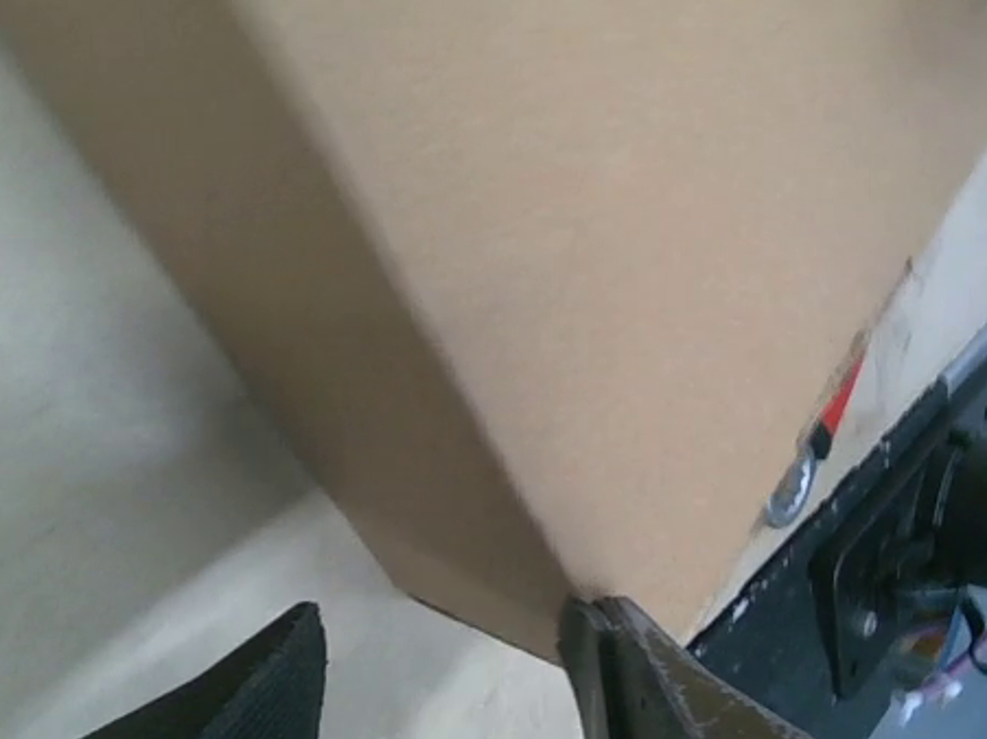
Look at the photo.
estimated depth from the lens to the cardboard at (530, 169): 0.12 m
